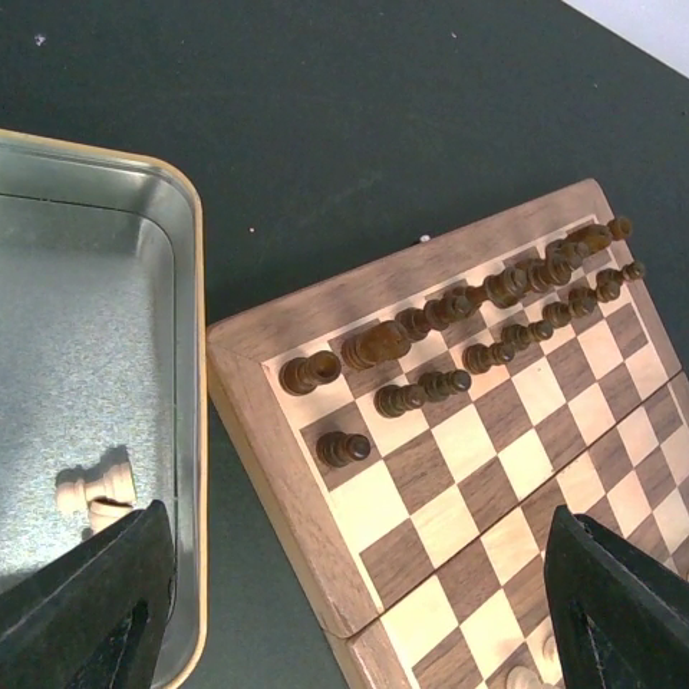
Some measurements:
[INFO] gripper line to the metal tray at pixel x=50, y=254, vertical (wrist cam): Up by 0.6 cm.
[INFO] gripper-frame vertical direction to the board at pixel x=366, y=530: Down.
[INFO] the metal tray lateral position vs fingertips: Left by 12.9 cm.
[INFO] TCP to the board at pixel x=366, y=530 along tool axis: 11.7 cm.
